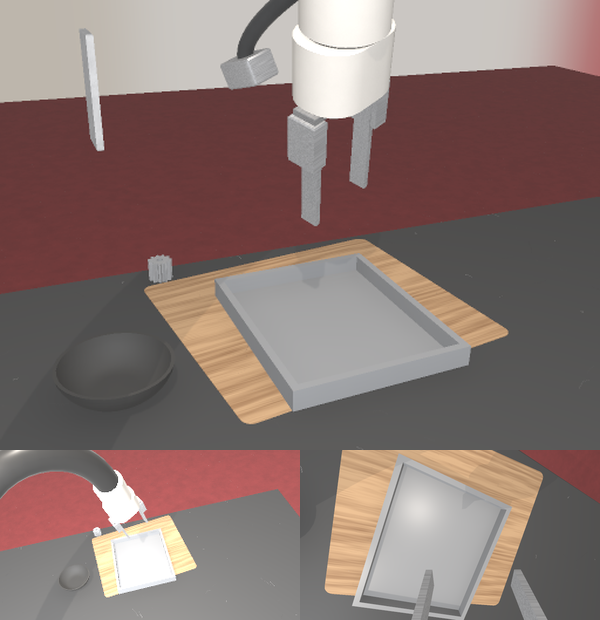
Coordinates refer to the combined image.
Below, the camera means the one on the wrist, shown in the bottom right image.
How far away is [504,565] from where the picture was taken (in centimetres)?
26.8

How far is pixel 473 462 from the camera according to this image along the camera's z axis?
0.216 meters

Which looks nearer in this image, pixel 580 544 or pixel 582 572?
pixel 580 544

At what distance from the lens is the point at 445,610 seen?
0.249m

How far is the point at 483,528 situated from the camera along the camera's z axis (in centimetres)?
23.9

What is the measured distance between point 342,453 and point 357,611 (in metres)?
0.211

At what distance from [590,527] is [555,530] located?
0.290 feet

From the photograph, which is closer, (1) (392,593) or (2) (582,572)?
(1) (392,593)

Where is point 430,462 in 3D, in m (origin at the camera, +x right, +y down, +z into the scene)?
(-0.025, -0.095, 0.204)

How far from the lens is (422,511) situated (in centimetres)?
21.3

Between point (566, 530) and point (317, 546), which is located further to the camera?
point (566, 530)

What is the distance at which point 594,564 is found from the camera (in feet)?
1.061

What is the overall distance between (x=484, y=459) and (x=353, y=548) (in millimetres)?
218

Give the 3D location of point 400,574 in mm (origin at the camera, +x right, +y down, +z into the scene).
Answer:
(-72, 58, 226)

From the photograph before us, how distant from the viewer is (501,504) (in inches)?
8.62

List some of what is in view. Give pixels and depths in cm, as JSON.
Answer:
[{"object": "tray", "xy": [430, 539], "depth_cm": 22.4}]

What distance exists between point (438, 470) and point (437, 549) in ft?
0.365

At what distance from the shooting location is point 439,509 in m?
0.217
